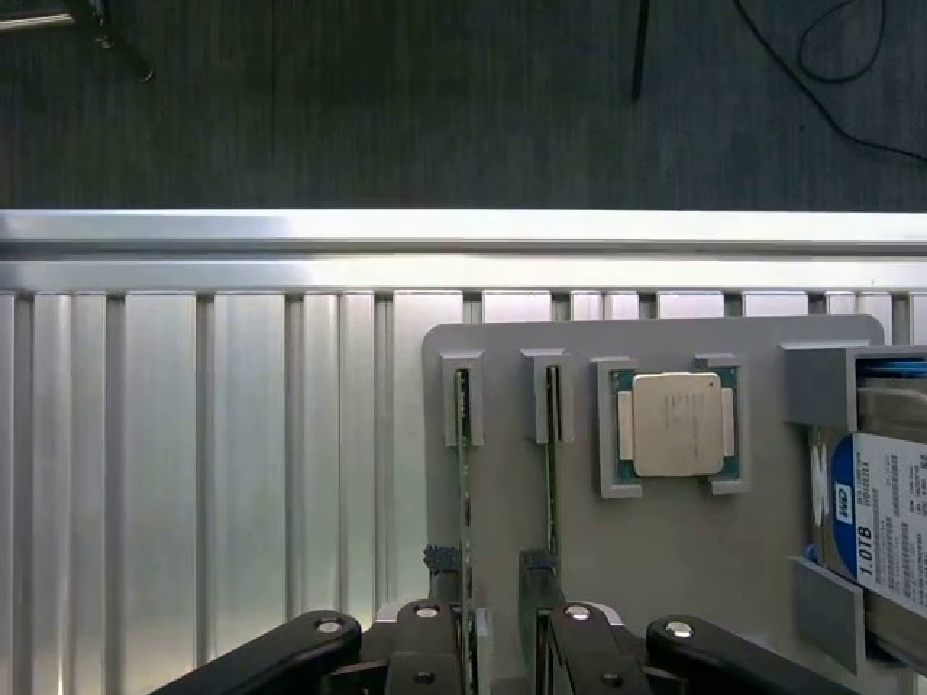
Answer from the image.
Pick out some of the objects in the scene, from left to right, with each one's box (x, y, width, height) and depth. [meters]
gray plastic board: [423, 316, 461, 365], 0.249 m
CPU processor: [633, 372, 91, 106], 0.237 m

